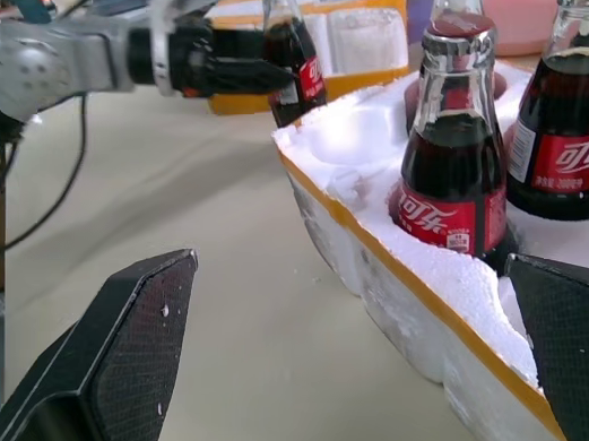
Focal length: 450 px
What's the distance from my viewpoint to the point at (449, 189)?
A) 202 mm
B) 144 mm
A)
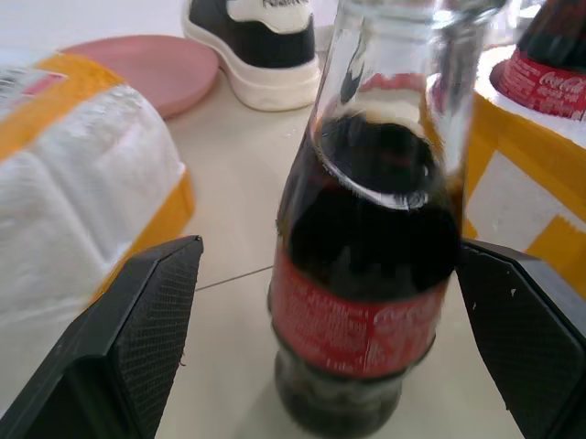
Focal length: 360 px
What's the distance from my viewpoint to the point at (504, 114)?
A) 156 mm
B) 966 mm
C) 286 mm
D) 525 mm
A)
